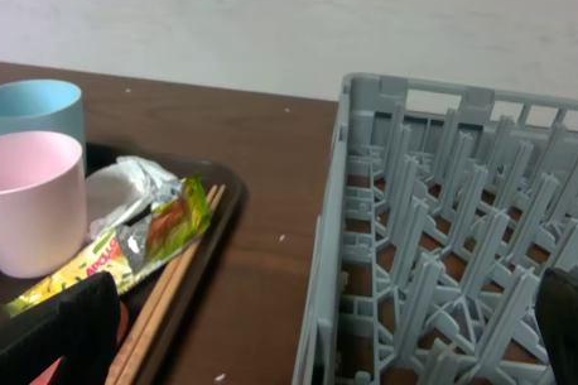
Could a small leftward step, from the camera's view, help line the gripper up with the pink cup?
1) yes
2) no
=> 1)
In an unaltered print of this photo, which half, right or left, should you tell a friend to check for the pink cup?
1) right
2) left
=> 2)
